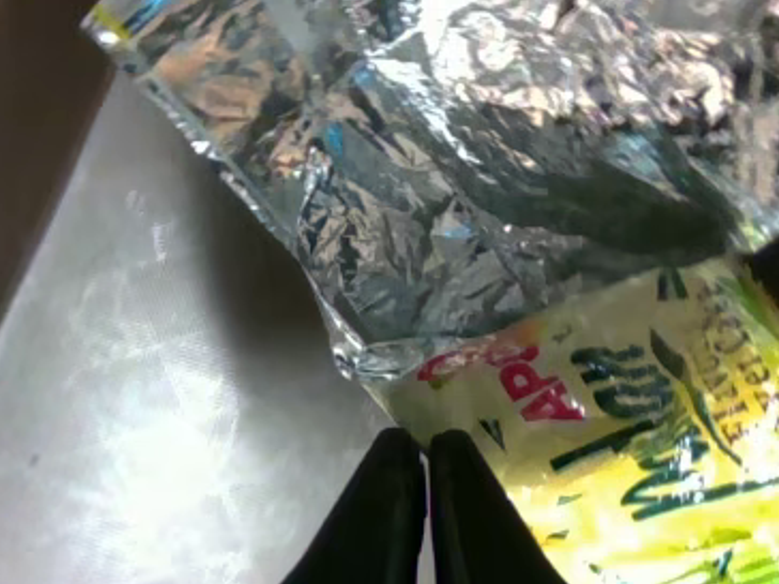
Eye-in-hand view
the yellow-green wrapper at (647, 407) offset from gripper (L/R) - 0.031m right
